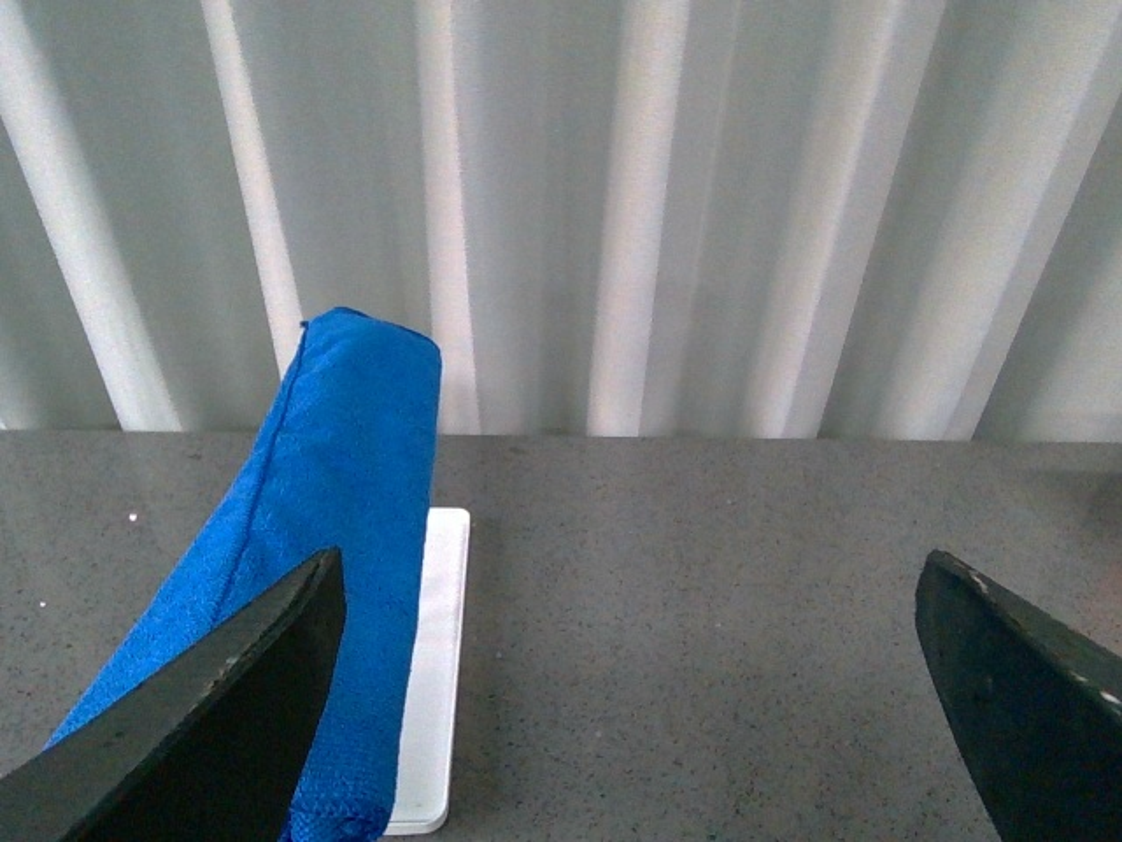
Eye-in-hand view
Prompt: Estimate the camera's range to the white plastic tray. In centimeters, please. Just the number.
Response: 35.6

